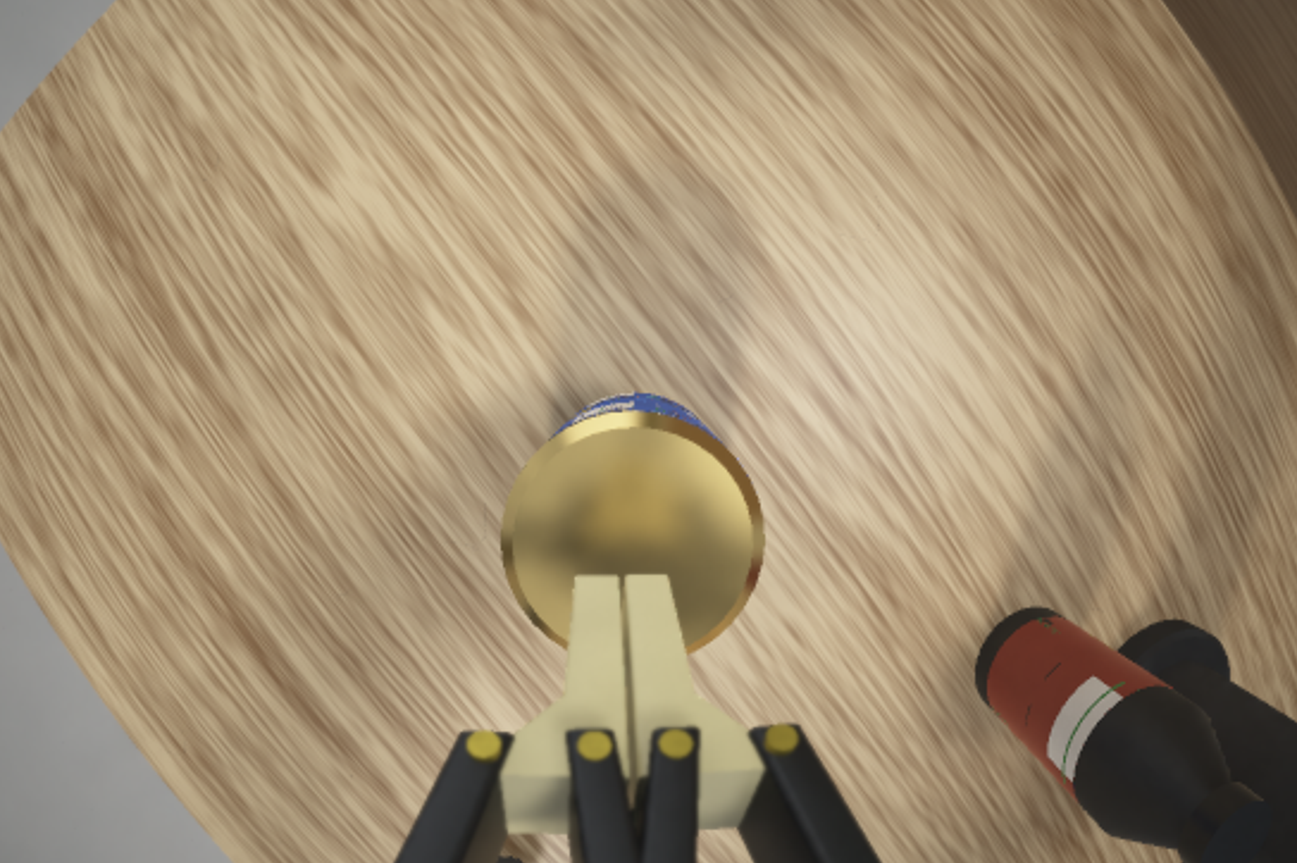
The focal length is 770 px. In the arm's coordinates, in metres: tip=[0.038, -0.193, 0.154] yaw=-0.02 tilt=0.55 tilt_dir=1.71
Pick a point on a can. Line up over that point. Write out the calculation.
Can: at (635, 516)
Where the gripper would land: (625, 525)
Offset right in the picture ≈ 0.002 m
Offset up in the picture ≈ 0.003 m
Picture right, in the arm's axes = (cos(yaw), sin(yaw)) = (cos(-0.02), sin(-0.02)) = (1.000, -0.020)
Picture up, in the arm's axes = (-sin(yaw), cos(yaw)) = (0.020, 1.000)
Move = offset right · picture right + offset up · picture up = 0.002 · (1.000, -0.020) + 0.003 · (0.020, 1.000) = (0.002, 0.003) m
Target = tip + move = (0.038, -0.193) + (0.002, 0.003) = (0.040, -0.190) m
Length of the move = √(0.002² + 0.003²) = 0.004 m
Lined up before the move (within 0.02 m)? 0.004 < 0.02, so yes
